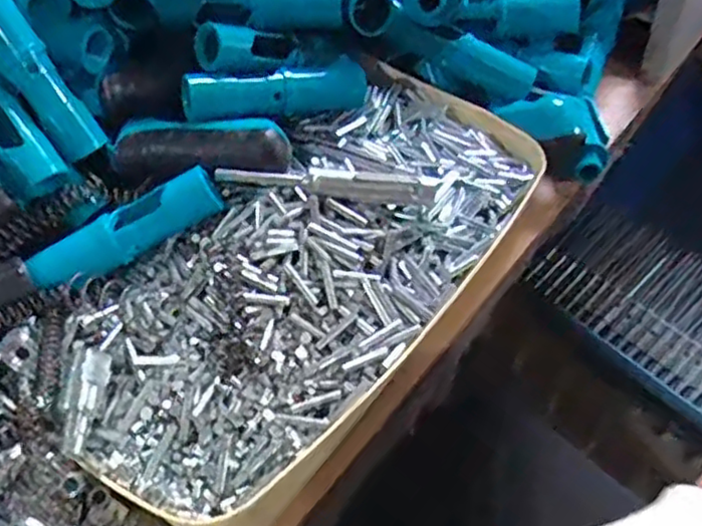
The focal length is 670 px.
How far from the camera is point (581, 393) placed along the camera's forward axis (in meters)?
0.860

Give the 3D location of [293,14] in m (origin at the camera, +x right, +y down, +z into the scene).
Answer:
(-0.039, -0.170, 0.460)

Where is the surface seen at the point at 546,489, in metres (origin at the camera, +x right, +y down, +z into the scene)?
(0.163, 0.189, 0.561)

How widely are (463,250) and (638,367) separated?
12.64 inches

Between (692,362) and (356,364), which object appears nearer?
(356,364)

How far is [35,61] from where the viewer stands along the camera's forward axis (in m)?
0.405

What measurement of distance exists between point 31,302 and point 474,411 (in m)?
0.363

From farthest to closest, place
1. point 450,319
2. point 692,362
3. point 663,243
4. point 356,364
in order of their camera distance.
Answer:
point 663,243 → point 692,362 → point 450,319 → point 356,364

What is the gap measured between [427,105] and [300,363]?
0.229 metres

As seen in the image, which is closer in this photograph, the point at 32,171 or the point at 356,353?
the point at 356,353

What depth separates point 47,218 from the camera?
413 mm

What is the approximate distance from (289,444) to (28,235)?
8.35 inches

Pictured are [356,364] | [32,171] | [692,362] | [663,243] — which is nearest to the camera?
[356,364]

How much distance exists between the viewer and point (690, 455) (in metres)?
0.718

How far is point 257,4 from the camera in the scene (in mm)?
455

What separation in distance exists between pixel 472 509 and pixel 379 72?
365mm

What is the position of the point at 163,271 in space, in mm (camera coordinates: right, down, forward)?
(-112, 5, 400)

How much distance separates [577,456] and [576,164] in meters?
0.248

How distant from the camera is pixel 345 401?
34.5 cm

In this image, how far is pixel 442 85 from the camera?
1.668ft

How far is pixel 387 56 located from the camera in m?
0.507

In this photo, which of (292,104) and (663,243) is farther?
(663,243)

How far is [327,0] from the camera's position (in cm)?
45.7
